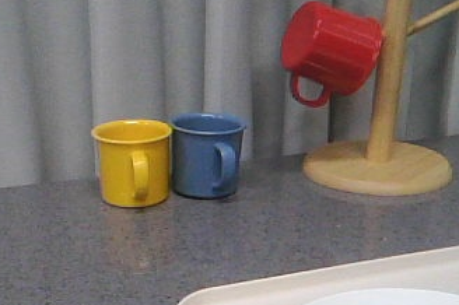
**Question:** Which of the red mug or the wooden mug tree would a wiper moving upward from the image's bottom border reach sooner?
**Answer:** the wooden mug tree

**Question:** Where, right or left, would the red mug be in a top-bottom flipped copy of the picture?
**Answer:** right

